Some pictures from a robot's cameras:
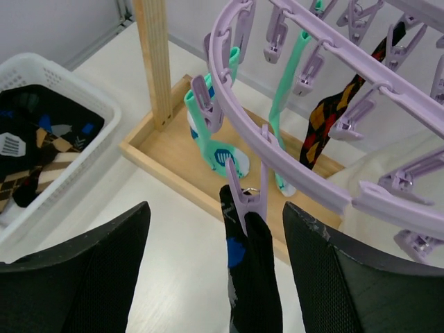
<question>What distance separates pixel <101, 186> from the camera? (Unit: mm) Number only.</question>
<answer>559</answer>
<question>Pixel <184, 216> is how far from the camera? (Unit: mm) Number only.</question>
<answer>554</answer>
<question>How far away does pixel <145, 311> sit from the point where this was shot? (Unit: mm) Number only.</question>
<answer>476</answer>
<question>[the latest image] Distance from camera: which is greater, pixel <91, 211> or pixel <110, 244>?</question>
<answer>pixel <91, 211></answer>
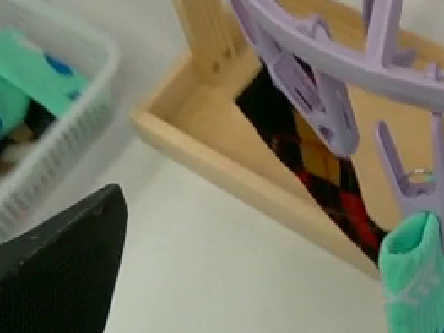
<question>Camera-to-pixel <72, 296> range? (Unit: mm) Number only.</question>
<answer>118</answer>
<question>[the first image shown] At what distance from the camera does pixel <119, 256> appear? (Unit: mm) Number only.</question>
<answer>102</answer>
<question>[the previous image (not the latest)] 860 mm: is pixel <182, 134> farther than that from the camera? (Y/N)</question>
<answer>N.</answer>
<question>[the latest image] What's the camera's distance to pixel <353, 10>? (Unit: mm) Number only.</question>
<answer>702</answer>
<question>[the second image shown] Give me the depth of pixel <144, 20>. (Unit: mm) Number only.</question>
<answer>825</answer>
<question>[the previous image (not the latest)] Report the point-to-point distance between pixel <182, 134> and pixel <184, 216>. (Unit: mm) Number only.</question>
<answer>189</answer>
